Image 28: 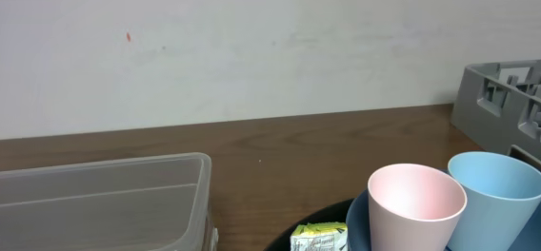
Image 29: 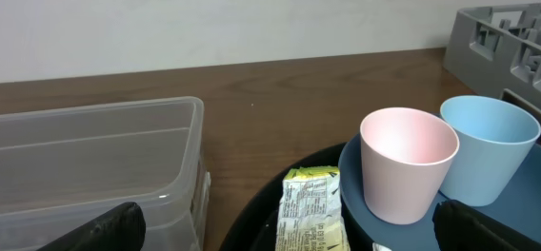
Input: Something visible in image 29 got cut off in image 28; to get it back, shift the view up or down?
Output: Down.
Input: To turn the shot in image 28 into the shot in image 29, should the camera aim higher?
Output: No.
